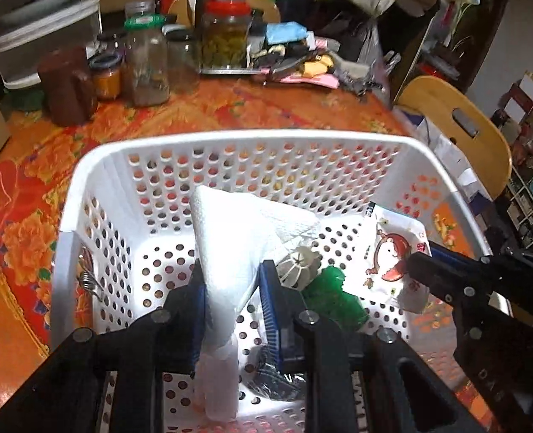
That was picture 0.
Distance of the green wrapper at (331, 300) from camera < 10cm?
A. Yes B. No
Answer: B
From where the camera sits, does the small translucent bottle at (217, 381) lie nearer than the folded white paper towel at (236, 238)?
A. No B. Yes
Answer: A
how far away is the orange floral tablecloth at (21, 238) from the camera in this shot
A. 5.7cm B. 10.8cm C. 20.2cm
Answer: C
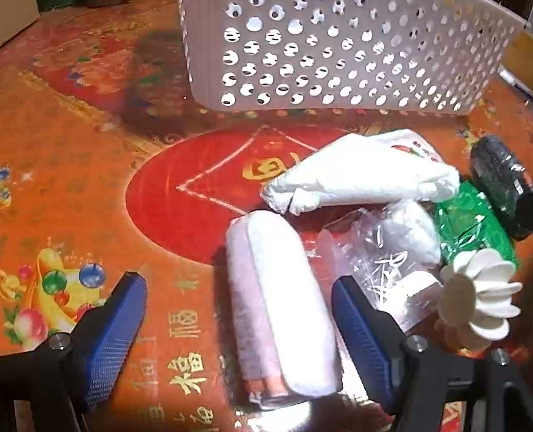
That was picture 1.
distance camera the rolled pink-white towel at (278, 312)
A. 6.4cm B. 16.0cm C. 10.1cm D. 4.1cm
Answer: C
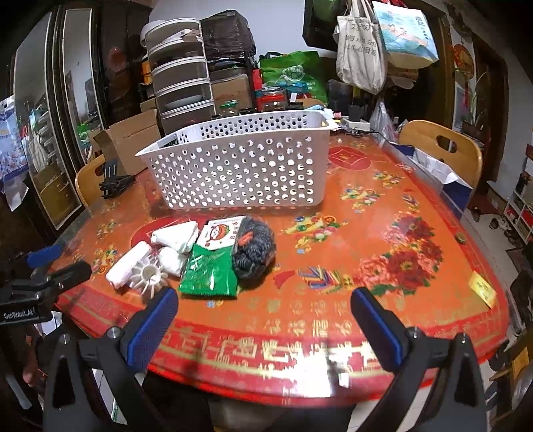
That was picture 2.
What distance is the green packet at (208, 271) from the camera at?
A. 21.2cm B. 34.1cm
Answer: A
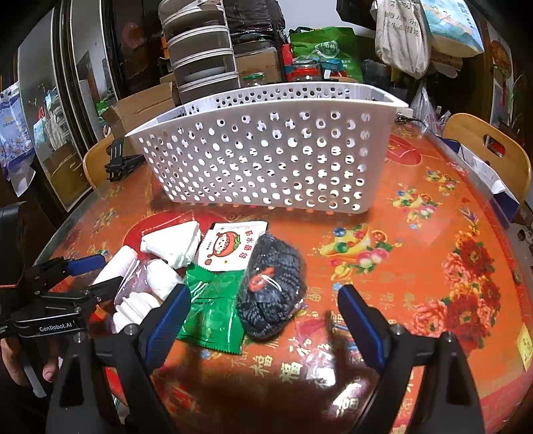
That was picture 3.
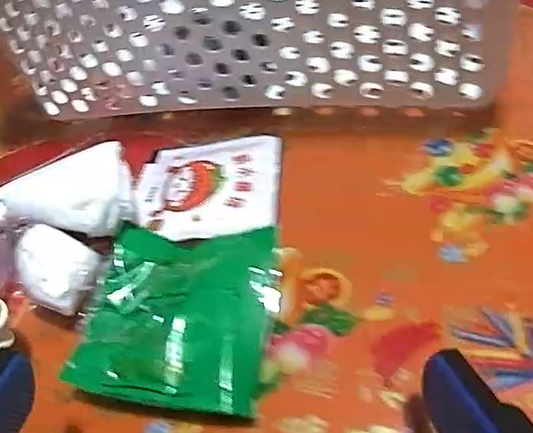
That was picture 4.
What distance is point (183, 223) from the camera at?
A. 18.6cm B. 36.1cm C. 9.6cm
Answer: A
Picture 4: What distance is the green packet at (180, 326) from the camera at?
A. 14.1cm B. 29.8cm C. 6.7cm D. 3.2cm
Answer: A
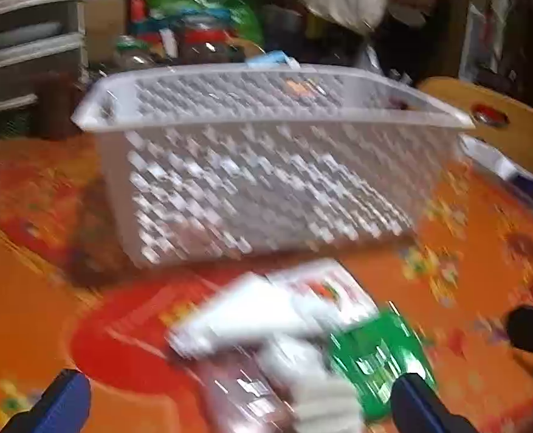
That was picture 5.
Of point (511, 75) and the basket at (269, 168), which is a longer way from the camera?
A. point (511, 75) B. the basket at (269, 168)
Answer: A
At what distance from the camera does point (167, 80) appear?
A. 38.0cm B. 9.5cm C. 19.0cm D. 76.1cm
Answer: A
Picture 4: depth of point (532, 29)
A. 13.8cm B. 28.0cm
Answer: B
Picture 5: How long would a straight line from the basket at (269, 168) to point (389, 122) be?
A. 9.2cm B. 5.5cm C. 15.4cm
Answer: A
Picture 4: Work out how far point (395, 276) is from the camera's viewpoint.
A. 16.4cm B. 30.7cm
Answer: A
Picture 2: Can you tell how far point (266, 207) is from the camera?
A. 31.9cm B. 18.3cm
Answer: A
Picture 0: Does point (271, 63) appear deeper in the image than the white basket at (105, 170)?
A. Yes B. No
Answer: A
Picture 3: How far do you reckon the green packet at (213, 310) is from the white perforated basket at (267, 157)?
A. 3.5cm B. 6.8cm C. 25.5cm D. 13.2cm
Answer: D
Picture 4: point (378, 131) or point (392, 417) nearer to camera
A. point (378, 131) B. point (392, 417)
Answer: B
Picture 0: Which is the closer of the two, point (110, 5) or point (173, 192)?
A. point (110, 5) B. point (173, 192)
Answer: B
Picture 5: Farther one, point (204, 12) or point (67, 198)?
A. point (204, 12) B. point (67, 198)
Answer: A
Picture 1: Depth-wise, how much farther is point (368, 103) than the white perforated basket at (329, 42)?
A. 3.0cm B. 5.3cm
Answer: B
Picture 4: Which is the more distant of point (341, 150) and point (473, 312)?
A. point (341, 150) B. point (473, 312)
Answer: A
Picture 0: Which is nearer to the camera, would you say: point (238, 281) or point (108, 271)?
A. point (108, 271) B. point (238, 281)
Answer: B
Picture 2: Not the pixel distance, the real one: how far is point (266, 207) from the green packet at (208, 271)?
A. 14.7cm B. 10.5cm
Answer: A
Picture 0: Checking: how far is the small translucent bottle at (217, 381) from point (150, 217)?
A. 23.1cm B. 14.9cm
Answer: B
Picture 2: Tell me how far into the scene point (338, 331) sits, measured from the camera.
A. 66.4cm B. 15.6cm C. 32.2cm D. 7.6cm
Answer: B
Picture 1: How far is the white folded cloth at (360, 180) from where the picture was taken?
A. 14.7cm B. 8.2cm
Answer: A
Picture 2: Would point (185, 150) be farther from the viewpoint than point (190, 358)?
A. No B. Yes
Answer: B
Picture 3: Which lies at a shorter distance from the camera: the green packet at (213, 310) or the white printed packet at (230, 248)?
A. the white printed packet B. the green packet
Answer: B
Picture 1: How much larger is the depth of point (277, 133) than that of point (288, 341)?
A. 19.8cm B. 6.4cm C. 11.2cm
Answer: C
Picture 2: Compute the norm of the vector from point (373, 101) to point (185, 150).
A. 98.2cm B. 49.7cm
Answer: A
